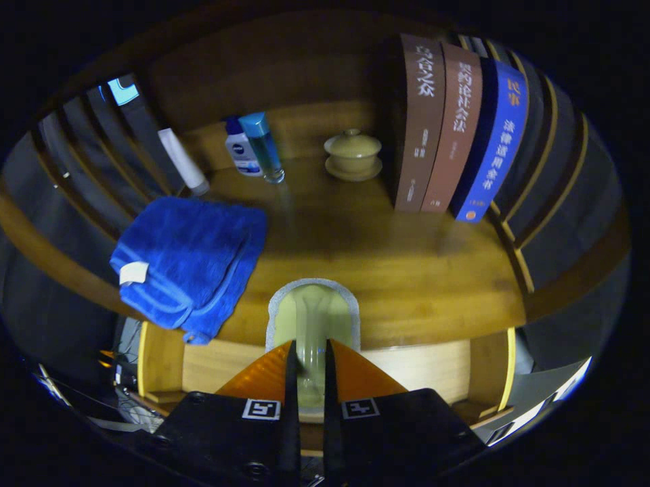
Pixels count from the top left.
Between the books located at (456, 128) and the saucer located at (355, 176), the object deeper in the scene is the saucer.
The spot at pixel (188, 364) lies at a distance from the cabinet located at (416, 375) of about 38.0 centimetres.
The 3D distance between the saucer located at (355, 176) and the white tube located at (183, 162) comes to 28.4 centimetres.
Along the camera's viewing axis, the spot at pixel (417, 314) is 20.1 centimetres out.
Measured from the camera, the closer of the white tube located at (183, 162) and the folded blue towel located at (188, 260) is the folded blue towel.
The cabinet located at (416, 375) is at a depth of 24.1 centimetres.
